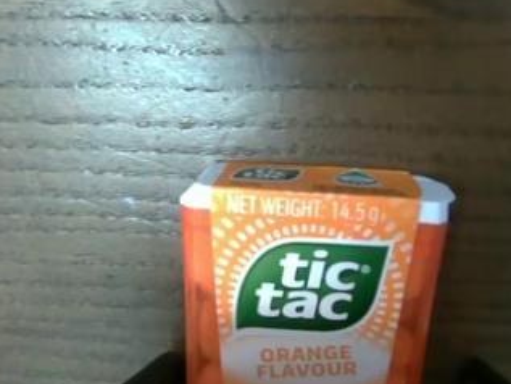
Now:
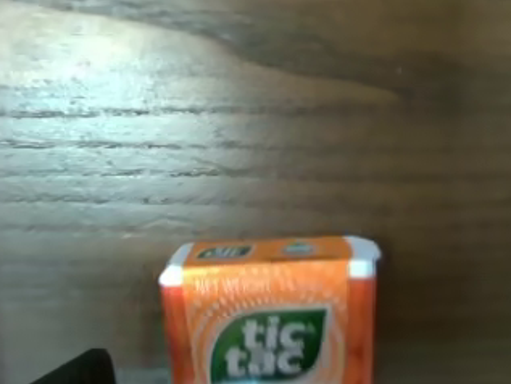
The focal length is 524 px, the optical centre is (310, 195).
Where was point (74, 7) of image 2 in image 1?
out of view
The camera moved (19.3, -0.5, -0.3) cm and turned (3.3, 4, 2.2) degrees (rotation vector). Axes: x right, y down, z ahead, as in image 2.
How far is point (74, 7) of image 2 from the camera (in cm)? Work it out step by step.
Match in image 1: out of view, so can't triangulate
Depth by eye ≈ 9.4 cm
